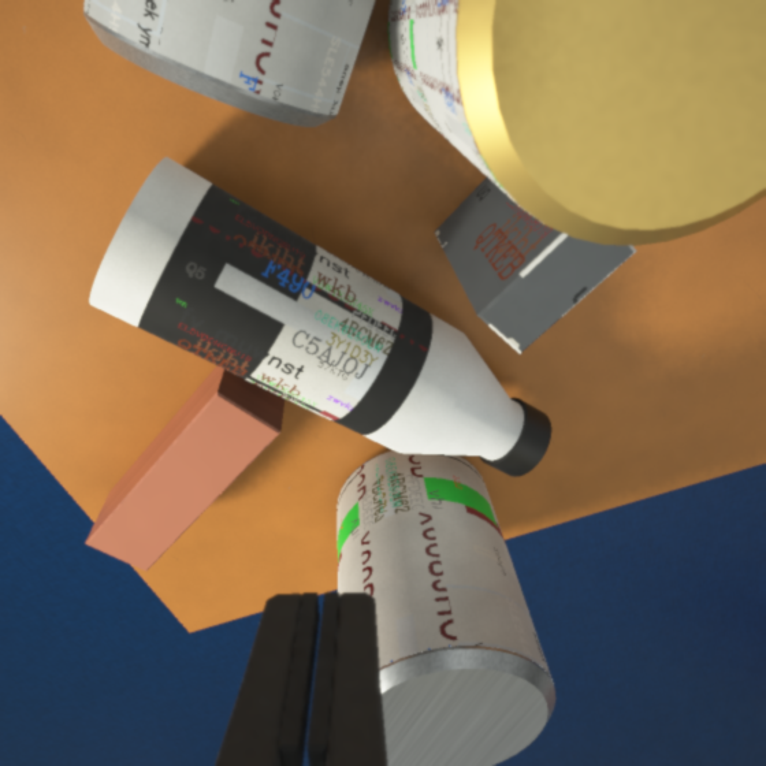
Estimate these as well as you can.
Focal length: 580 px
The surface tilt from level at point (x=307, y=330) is 21°.
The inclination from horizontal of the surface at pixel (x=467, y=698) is 0°.
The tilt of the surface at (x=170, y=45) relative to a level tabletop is 11°.
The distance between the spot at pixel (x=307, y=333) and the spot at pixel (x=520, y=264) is 0.067 m.
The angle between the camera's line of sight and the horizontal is 58°.
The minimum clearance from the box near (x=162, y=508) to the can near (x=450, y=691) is 0.051 m.
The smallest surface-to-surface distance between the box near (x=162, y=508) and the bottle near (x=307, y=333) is 0.010 m.
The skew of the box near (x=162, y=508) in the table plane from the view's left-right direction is 48°.
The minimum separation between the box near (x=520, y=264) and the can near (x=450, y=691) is 0.087 m.
